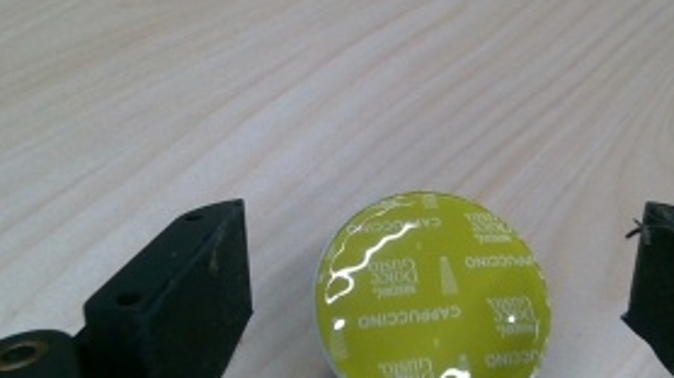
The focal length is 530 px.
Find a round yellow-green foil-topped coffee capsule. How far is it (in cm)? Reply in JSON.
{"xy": [432, 299], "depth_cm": 11.4}
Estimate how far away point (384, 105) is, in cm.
18.8
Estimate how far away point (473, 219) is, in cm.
12.6
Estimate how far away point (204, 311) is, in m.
0.079
